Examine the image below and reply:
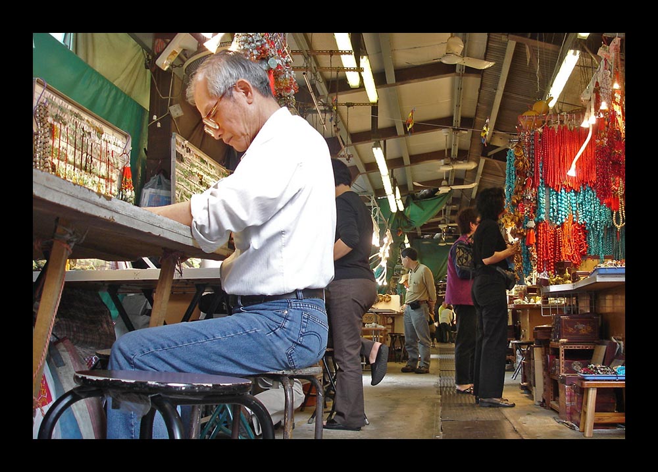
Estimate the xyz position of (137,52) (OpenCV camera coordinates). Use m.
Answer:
(-1.84, -1.76, 5.98)

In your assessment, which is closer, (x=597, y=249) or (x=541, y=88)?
(x=597, y=249)

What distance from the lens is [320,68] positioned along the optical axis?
23.1 feet

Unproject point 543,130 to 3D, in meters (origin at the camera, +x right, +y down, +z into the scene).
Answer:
(1.99, -0.98, 5.76)

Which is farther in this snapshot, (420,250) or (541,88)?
(420,250)

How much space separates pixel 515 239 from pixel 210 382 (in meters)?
6.50

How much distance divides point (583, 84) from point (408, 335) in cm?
416

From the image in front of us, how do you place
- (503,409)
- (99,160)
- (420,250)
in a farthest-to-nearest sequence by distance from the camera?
1. (420,250)
2. (503,409)
3. (99,160)

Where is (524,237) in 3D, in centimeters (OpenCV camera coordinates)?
(192, 1, 609)

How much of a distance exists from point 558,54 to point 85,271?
5471 millimetres

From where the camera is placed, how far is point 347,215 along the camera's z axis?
3.88 m

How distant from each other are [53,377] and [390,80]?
7317mm

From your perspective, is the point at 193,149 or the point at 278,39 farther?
the point at 193,149

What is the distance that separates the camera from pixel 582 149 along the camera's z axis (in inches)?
198

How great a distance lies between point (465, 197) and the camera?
18859mm

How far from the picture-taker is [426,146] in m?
13.4

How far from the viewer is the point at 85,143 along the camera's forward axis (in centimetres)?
204

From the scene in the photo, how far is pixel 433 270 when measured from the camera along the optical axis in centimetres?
1930

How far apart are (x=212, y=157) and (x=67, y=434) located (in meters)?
5.32

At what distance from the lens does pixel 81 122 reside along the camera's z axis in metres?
2.08

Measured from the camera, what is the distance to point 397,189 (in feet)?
48.8

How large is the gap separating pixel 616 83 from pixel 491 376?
2453 mm

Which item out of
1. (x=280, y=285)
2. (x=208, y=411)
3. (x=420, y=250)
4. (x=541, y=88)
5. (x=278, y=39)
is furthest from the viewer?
(x=420, y=250)
